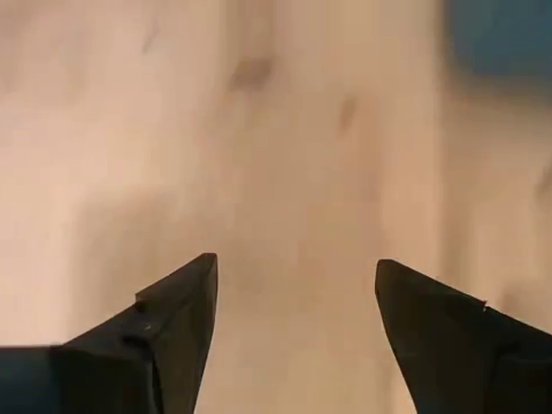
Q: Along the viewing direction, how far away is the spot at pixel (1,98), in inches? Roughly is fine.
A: 8
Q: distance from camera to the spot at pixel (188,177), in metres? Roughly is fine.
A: 0.22
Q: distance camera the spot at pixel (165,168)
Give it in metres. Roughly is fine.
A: 0.21
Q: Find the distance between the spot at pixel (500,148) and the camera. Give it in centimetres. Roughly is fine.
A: 28
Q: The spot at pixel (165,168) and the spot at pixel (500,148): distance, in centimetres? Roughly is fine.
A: 25
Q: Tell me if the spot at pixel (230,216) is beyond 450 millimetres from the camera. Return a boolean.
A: false
